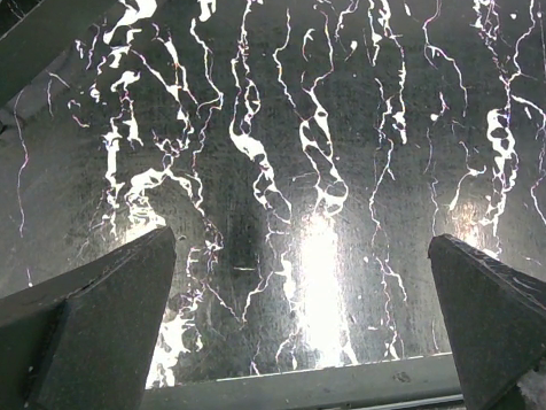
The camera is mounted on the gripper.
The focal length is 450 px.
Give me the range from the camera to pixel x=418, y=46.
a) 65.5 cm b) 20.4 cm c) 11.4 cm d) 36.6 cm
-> d
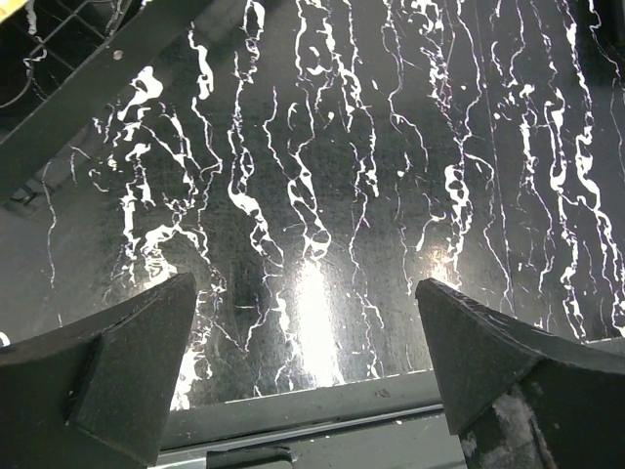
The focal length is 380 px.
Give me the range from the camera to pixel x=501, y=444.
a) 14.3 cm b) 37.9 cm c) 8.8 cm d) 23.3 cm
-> c
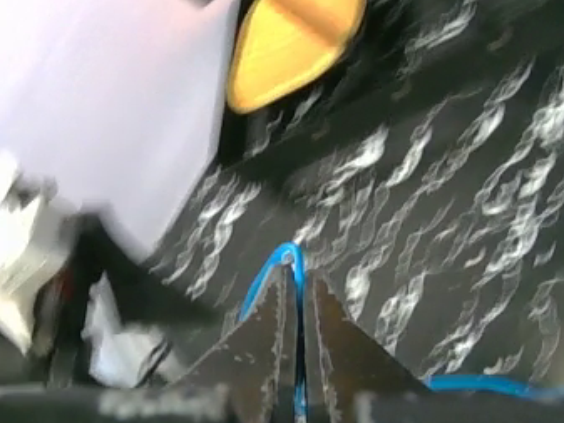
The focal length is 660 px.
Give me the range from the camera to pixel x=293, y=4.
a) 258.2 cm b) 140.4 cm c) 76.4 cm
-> c
